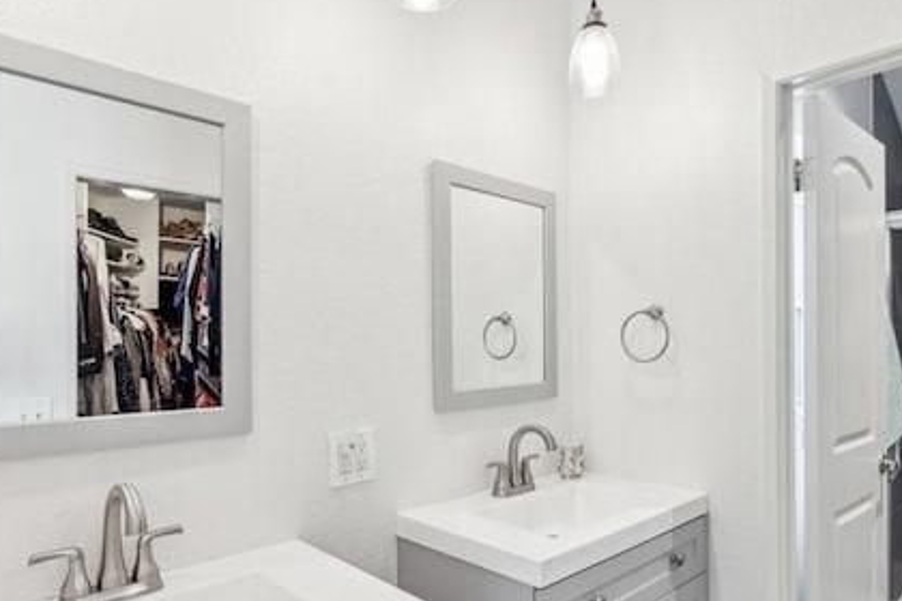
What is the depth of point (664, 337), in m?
1.881
